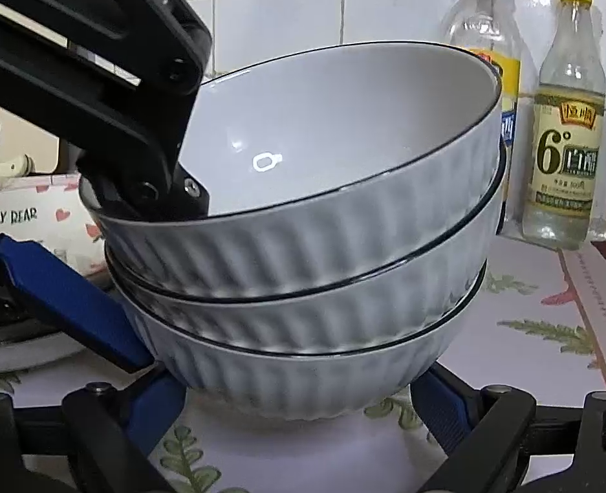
**Question:** Is the spot at pixel x=592, y=162 further back in the scene than the spot at pixel x=126, y=133?
**Answer:** yes

**Question:** depth from camera for the spot at pixel x=385, y=121
**Answer:** 0.155 m

**Question:** How far is the spot at pixel x=72, y=308 from where the picture was taken?
**Answer:** 0.125 m

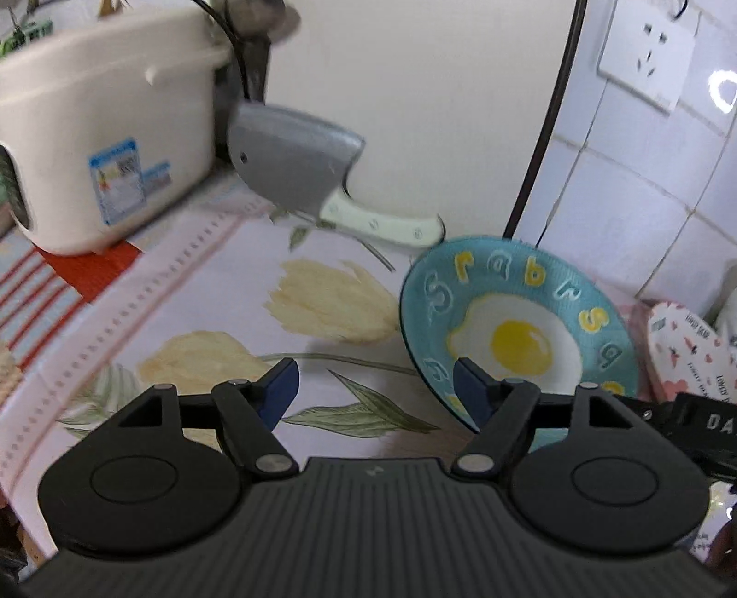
**Question:** Is the spot at pixel x=646, y=271 further back in the scene than the spot at pixel x=629, y=93?
**Answer:** yes

**Question:** depth from camera for the spot at pixel x=249, y=407
**Answer:** 0.082 m

**Question:** How far is the spot at pixel x=477, y=350 from where the picture was taken?
**Answer:** 0.232 m

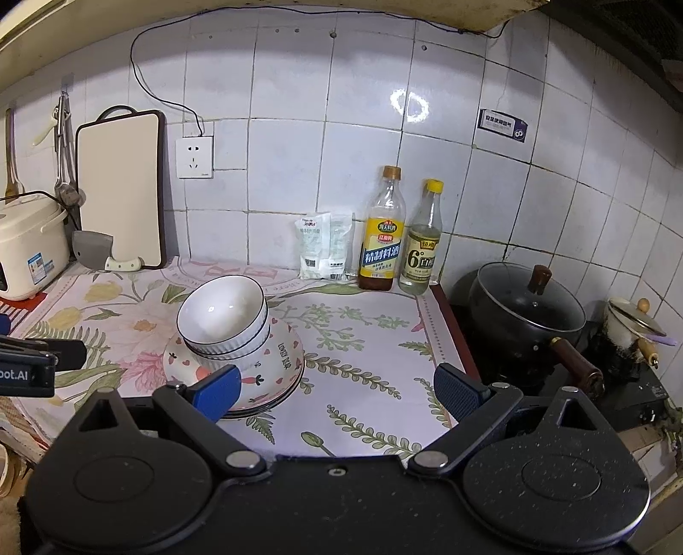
**Question:** Is the spot at pixel x=356, y=89 further back in the scene than the spot at pixel x=597, y=350?
**Answer:** no

**Question:** depth from camera for the spot at pixel x=380, y=173
**Answer:** 0.602 m

**Question:** How far is the spot at pixel x=188, y=280 from where the picture was taken?
**Answer:** 0.633 m

